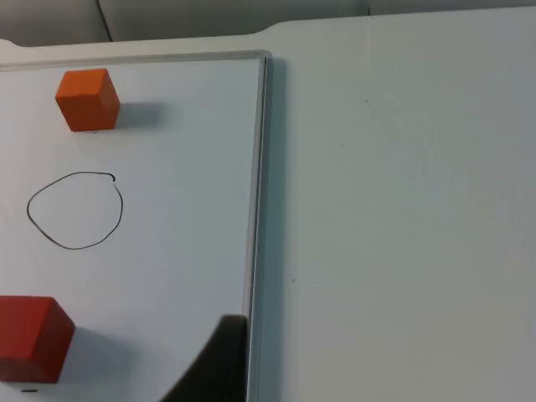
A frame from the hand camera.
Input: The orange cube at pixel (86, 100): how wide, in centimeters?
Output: about 6.9 cm
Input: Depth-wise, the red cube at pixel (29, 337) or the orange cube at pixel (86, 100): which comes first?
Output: the red cube
